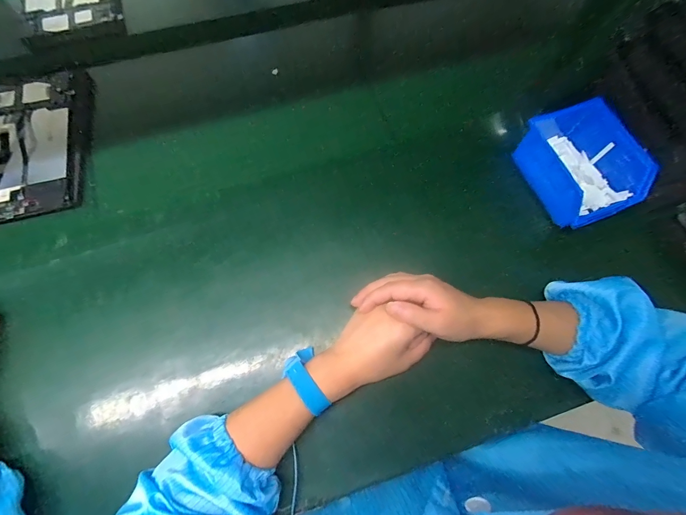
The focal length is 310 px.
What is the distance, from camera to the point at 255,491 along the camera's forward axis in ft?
0.901

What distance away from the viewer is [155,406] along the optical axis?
1.134 feet

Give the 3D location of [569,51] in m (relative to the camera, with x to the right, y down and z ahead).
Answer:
(0.300, -0.273, 0.412)

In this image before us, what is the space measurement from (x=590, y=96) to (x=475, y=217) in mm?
214

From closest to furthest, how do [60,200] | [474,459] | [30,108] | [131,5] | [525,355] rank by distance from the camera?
[474,459] < [525,355] < [60,200] < [30,108] < [131,5]

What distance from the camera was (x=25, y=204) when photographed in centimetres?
41.0

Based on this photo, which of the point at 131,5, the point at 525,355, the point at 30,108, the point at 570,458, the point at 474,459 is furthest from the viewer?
the point at 131,5

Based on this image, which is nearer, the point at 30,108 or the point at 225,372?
the point at 225,372

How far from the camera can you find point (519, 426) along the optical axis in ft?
1.133

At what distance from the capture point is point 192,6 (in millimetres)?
909

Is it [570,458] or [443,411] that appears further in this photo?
[443,411]

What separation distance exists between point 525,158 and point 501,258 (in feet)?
0.575

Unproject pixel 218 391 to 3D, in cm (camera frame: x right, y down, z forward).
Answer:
(-14.0, 15.1, 35.1)

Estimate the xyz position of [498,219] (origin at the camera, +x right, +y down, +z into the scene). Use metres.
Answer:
(0.252, -0.061, 0.501)

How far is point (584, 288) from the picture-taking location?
12.65 inches

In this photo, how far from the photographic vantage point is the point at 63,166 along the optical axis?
432 mm

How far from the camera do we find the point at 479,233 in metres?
0.540

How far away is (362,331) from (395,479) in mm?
154

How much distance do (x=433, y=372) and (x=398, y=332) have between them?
0.340 ft

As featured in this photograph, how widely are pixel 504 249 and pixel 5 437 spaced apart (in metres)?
0.682

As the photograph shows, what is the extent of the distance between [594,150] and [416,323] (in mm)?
347

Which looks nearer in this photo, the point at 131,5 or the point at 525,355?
the point at 525,355

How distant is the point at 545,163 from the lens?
387 millimetres
